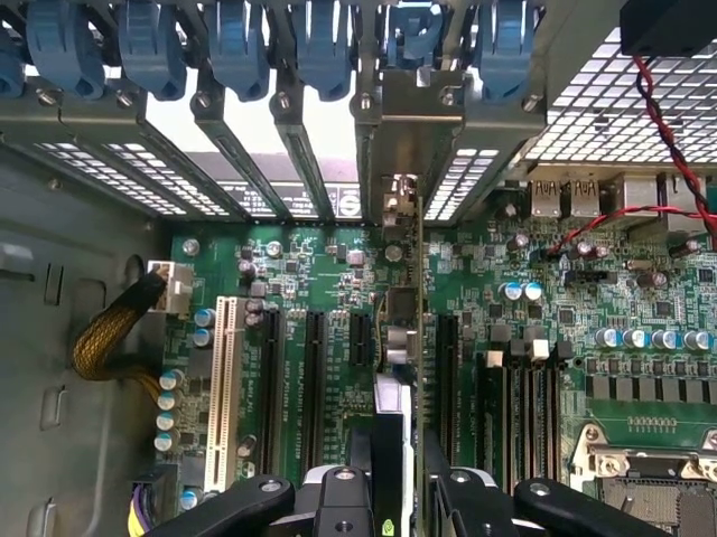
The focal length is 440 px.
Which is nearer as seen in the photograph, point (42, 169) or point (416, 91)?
point (416, 91)

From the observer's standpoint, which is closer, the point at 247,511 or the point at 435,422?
the point at 247,511

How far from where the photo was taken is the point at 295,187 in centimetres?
17.6

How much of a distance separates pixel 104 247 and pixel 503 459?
0.640 feet

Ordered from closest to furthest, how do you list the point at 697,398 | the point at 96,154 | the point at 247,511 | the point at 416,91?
the point at 247,511
the point at 416,91
the point at 96,154
the point at 697,398

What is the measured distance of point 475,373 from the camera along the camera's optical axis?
0.208 metres

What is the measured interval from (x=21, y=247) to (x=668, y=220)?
24.3 centimetres

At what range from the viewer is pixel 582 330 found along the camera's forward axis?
0.209 meters

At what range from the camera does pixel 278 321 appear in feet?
0.694

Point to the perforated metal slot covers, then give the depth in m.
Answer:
(193, 188), 0.169 m

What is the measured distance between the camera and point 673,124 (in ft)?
0.483

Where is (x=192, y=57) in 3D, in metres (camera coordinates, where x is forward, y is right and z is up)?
(0.108, -0.041, 0.054)

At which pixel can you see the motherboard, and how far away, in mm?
[627,291], 211 mm

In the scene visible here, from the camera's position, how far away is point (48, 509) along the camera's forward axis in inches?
5.95

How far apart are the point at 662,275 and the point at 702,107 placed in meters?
0.093

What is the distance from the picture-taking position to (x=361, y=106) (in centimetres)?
11.0

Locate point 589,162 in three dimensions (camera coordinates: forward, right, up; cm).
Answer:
(18.2, 9.7, 4.6)

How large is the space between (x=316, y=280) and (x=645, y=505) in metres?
0.182

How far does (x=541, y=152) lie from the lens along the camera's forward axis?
0.176 m

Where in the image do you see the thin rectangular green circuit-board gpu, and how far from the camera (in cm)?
[401,336], 14.9 cm
